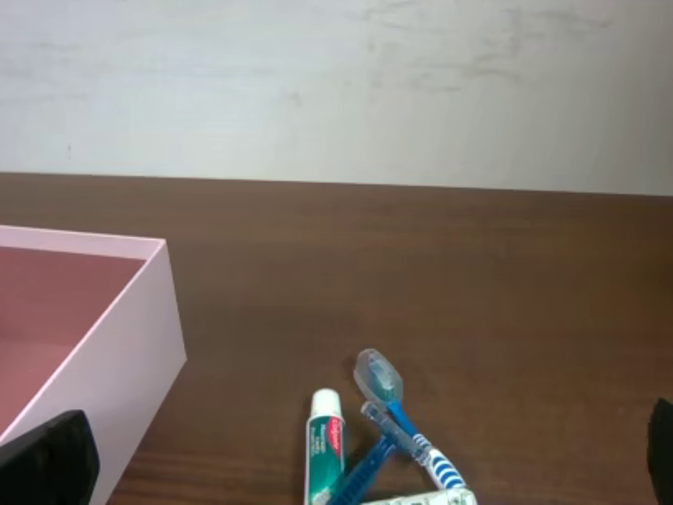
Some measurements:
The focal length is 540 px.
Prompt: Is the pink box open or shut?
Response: The pink box is open at the top.

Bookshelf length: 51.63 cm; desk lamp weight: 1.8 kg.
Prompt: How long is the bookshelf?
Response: 51.63 cm

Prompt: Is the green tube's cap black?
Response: No, the green tube's cap is white.

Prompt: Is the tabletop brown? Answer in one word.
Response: Yes

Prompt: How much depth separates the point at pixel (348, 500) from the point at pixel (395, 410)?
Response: 2.6 inches behind.

